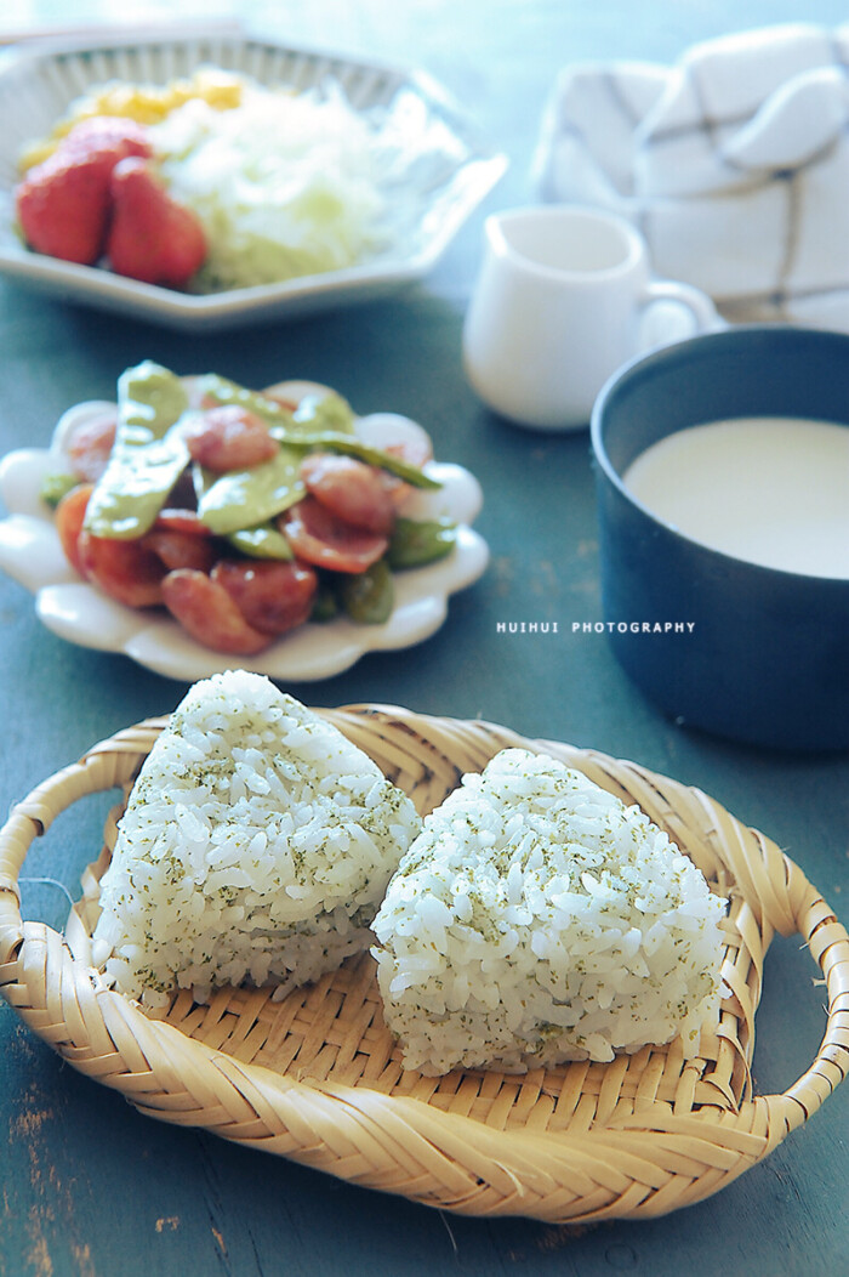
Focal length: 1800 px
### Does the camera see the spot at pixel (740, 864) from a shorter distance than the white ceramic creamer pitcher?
yep

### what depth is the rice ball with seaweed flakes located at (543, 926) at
363 mm

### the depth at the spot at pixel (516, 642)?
489 mm

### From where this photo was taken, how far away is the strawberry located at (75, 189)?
564 mm

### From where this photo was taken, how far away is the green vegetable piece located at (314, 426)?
499 mm

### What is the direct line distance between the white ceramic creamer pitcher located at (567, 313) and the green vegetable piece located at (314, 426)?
82 mm

